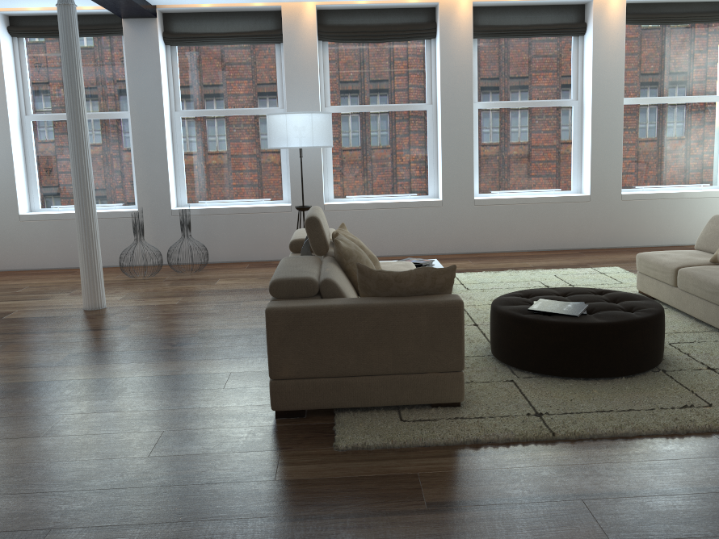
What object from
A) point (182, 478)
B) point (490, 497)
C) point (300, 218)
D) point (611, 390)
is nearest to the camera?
point (490, 497)

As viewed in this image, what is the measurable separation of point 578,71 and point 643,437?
6.60 meters

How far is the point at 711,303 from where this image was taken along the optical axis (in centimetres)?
496

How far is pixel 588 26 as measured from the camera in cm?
858

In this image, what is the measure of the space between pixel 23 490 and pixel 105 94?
6.73m

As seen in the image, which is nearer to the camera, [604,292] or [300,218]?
[604,292]

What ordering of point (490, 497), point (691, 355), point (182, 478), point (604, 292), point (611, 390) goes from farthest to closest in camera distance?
point (604, 292)
point (691, 355)
point (611, 390)
point (182, 478)
point (490, 497)

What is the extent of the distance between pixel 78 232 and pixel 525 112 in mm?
5484

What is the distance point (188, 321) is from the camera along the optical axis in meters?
5.85

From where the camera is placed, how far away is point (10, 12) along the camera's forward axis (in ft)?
27.2

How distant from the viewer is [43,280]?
26.2 feet

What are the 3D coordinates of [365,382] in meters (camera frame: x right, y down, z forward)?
(0.03, 0.57, 3.64)

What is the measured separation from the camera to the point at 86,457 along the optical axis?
332 cm

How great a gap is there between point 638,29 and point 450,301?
6810mm

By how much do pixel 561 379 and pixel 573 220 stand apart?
5.15 m

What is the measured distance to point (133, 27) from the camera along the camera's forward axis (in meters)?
8.29

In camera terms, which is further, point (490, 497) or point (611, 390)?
point (611, 390)

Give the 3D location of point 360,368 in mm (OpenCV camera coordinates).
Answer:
(7, 500, 3634)

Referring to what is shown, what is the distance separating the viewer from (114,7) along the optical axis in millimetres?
7639

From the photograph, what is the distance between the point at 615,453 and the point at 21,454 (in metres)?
2.70

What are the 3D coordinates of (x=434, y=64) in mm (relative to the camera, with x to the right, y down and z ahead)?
(922, -2535, 8775)

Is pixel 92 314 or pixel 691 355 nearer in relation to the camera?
pixel 691 355

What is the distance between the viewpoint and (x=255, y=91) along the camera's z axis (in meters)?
8.81
